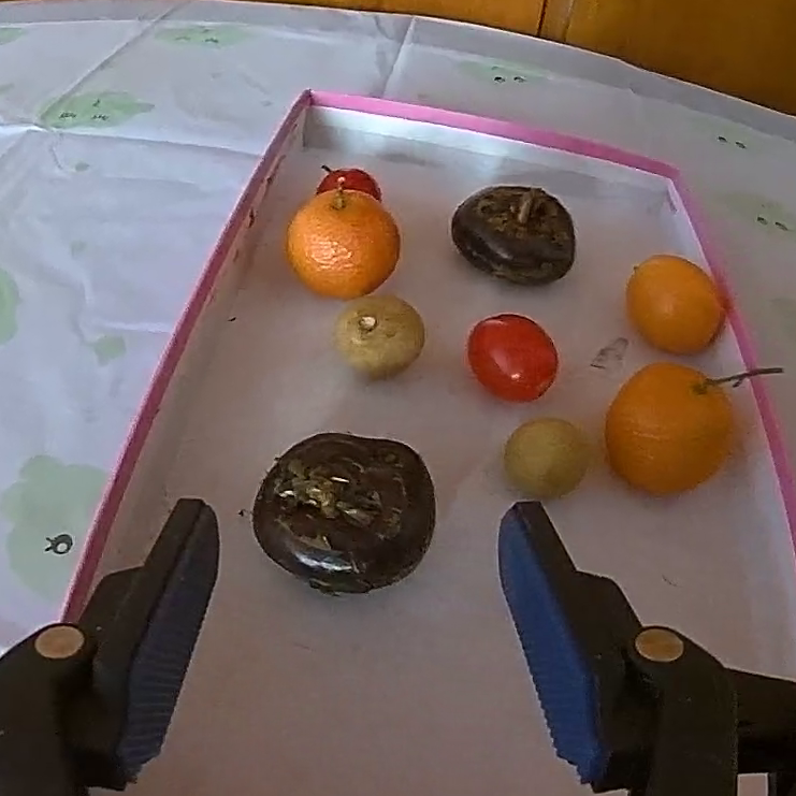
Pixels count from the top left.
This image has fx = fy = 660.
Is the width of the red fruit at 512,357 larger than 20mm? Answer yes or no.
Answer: yes
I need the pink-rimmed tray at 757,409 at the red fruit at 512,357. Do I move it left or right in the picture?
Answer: left
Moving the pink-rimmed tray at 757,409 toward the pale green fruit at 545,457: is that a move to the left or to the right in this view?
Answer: left
